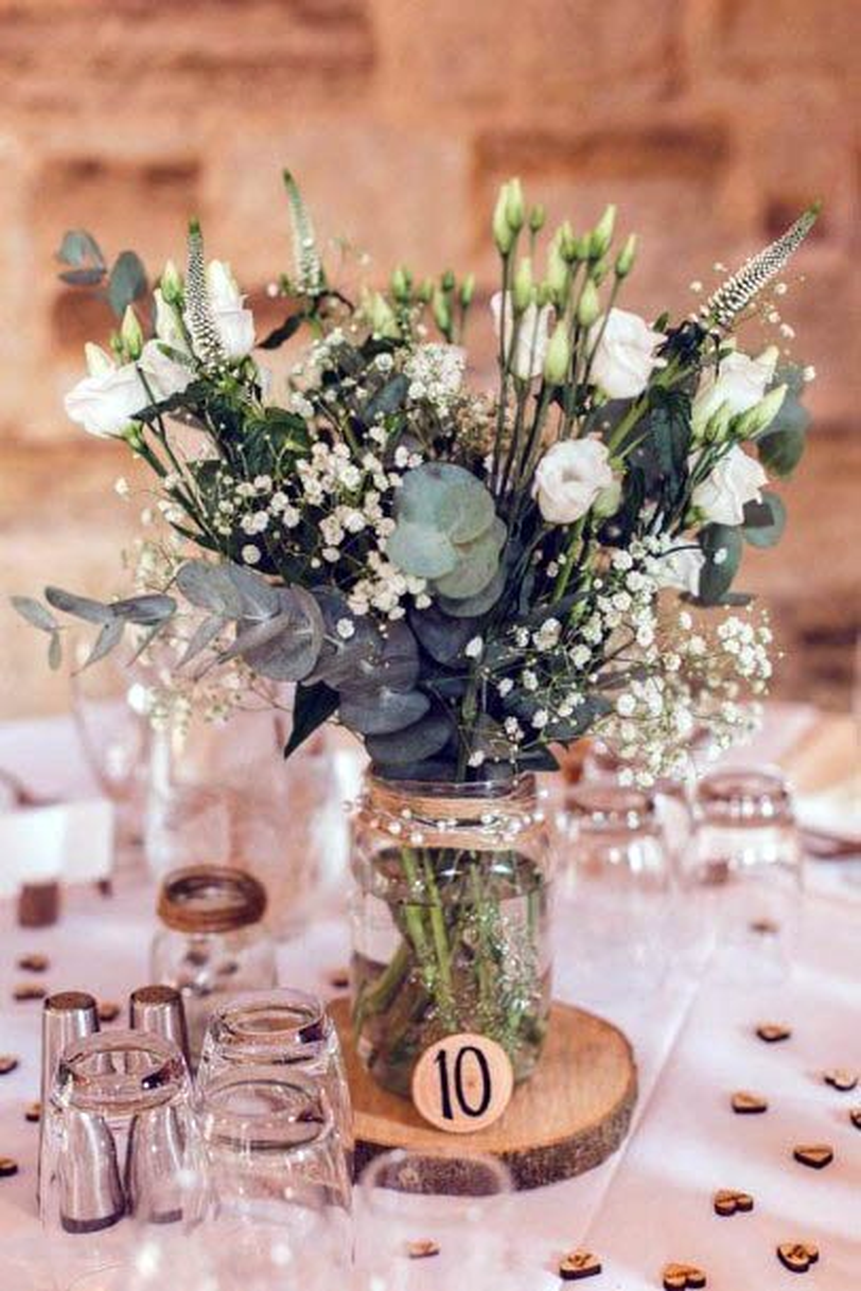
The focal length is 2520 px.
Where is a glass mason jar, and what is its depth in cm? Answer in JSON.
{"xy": [450, 921], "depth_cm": 132.0}
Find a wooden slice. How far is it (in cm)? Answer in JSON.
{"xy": [533, 1116], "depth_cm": 132.7}
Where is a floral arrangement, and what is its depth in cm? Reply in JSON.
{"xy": [448, 499], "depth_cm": 120.7}
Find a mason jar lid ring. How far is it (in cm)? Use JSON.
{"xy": [211, 899], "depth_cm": 138.8}
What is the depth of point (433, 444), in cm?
131.4
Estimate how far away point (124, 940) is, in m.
1.613
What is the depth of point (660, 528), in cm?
130.4
